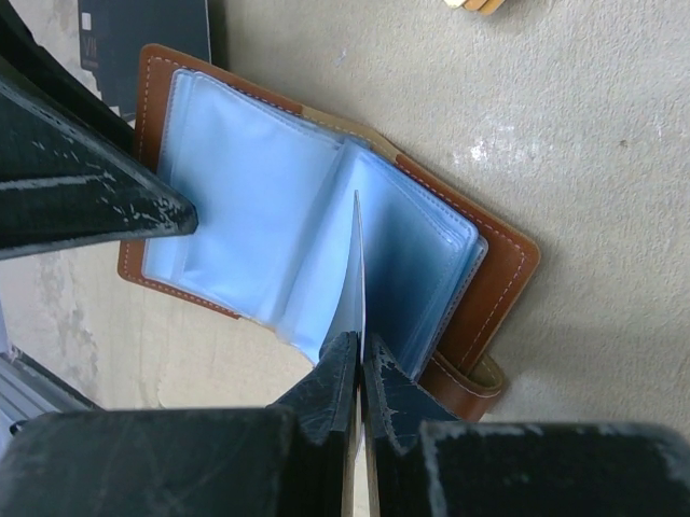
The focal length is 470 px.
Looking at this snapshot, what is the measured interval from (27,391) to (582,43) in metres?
0.613

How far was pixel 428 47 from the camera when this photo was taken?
149mm

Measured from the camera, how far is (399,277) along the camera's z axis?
148mm

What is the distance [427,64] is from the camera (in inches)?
5.92

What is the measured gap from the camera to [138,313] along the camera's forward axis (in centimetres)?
32.0

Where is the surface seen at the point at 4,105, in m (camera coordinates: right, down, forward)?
(-0.105, -0.048, 0.149)

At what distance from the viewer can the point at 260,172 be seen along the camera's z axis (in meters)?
0.169

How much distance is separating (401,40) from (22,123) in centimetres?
12.5

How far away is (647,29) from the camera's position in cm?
11.0

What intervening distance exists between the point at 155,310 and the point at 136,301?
0.025 m

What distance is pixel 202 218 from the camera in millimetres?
182

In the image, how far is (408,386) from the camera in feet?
0.311

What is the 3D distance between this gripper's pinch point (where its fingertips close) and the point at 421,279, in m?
0.029

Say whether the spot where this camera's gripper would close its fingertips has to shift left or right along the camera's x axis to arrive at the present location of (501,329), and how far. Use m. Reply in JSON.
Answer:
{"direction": "right", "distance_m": 0.046}

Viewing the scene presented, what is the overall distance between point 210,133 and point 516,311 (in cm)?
12.1

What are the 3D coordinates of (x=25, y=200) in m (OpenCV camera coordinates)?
(-0.110, -0.020, 0.165)

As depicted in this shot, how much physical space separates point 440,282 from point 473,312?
1.7cm

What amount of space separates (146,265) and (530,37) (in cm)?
16.8

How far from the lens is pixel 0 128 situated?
15.2cm

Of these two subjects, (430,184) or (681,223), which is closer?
(681,223)

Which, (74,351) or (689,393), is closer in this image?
(689,393)

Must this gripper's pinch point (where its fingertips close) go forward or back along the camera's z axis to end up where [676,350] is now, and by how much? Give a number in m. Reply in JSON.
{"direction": "back", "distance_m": 0.030}

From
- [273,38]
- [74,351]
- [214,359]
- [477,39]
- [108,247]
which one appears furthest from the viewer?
[74,351]

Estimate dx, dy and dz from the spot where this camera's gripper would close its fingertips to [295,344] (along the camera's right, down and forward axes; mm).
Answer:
(-25, 6, 38)

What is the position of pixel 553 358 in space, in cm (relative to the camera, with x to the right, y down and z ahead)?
(6.4, 3.1, 14.0)

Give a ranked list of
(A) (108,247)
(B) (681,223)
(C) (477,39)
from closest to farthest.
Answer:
(B) (681,223), (C) (477,39), (A) (108,247)

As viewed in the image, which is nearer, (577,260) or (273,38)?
(577,260)
